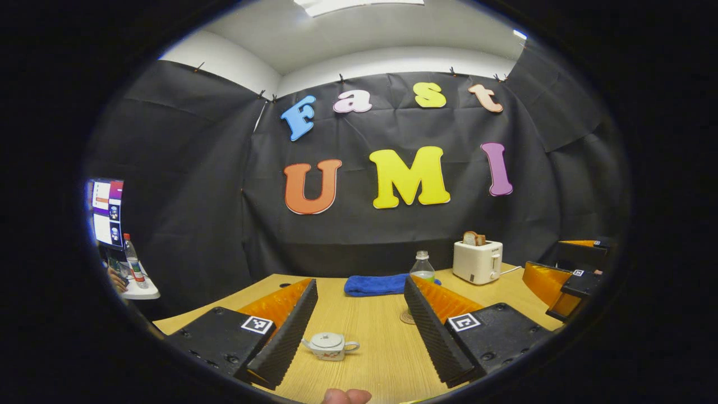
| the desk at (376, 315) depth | 38.8 cm |
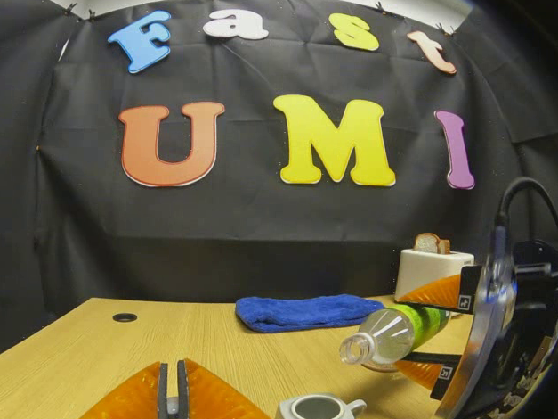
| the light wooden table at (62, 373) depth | 22.1 cm |
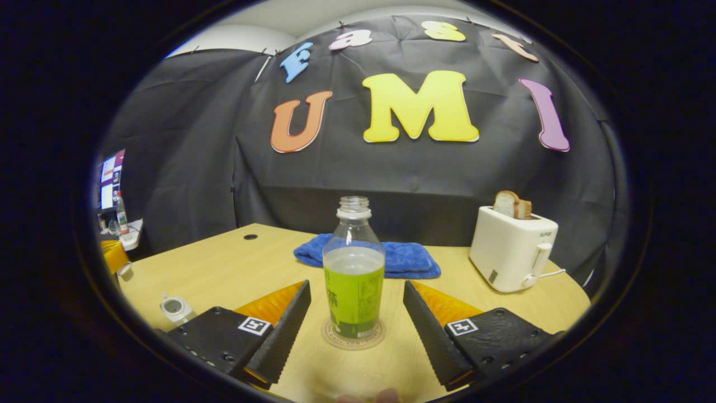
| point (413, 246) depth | 46.6 cm |
